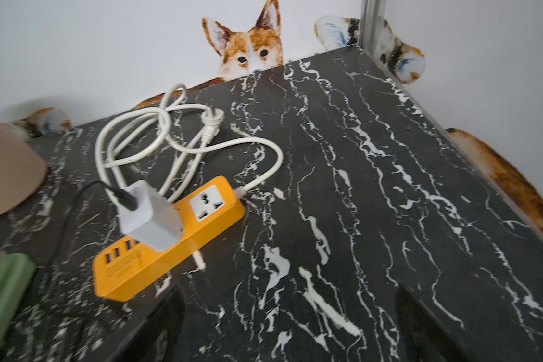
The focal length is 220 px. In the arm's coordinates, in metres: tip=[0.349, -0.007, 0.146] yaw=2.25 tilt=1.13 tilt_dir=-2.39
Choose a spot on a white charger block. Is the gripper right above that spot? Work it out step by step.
White charger block: at (146, 221)
Where the gripper would land: (313, 323)
Offset right in the image ≈ -0.139 m
Offset up in the image ≈ 0.065 m
Image right, in the arm's axes = (cos(yaw), sin(yaw)) = (cos(2.25), sin(2.25)) = (-0.628, 0.778)
Image up, in the arm's axes = (-sin(yaw), cos(yaw)) = (-0.778, -0.628)
Move = offset right · image right + offset up · image up = -0.139 · (-0.628, 0.778) + 0.065 · (-0.778, -0.628) = (0.037, -0.149) m
Goal = tip + move = (0.349, -0.007) + (0.037, -0.149) = (0.386, -0.156) m
Length of the move = √(0.037² + (-0.149)²) = 0.154 m
Lined up (within 0.02 m)? 0.154 ≥ 0.02, so no
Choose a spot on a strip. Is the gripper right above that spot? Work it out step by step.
Strip: at (173, 253)
Where the gripper would land: (313, 323)
Offset right in the image ≈ -0.144 m
Offset up in the image ≈ 0.056 m
Image right, in the arm's axes = (cos(yaw), sin(yaw)) = (cos(2.25), sin(2.25)) = (-0.628, 0.778)
Image up, in the arm's axes = (-sin(yaw), cos(yaw)) = (-0.778, -0.628)
Move = offset right · image right + offset up · image up = -0.144 · (-0.628, 0.778) + 0.056 · (-0.778, -0.628) = (0.047, -0.147) m
Goal = tip + move = (0.349, -0.007) + (0.047, -0.147) = (0.396, -0.154) m
Length of the move = √(0.047² + (-0.147)²) = 0.154 m
Lined up (within 0.02 m)? 0.154 ≥ 0.02, so no
